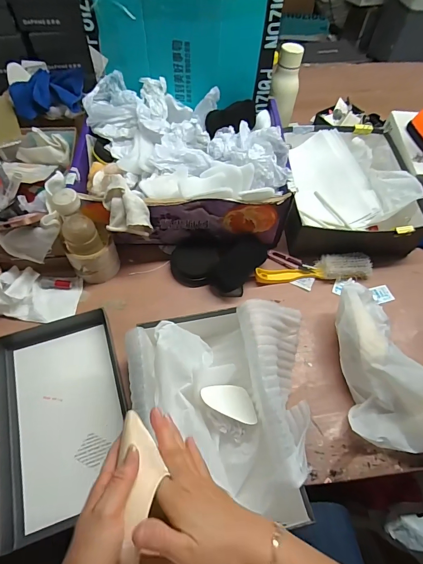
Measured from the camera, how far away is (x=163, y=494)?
0.33 meters

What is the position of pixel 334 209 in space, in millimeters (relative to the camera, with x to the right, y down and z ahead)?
(263, -155, 749)

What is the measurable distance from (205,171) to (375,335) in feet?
1.32

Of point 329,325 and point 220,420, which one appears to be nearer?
point 220,420

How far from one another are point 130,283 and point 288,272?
31.2 cm

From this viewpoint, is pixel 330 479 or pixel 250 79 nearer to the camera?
pixel 330 479

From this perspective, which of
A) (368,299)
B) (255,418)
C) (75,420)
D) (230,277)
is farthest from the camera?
(230,277)

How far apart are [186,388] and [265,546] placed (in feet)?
0.67

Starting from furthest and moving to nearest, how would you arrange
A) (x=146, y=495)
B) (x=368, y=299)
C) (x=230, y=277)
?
1. (x=230, y=277)
2. (x=368, y=299)
3. (x=146, y=495)

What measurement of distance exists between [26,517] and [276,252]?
23.27 inches

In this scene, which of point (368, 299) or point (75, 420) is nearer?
point (75, 420)

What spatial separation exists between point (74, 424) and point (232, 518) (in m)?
0.32

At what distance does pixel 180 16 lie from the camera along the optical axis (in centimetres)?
62.1

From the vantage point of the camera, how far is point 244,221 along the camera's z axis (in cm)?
66.1

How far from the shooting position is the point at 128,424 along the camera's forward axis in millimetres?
382

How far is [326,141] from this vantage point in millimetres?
785

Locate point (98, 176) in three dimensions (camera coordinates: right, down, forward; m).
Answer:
(-0.212, -0.199, 0.656)

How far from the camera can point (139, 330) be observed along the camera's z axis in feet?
1.72

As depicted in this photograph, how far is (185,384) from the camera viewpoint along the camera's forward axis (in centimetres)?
47.1

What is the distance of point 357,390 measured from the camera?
0.55 metres

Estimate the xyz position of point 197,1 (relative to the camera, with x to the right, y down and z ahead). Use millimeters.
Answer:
(-25, -486, 602)

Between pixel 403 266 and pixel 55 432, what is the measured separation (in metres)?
0.70

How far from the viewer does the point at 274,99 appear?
74.8cm
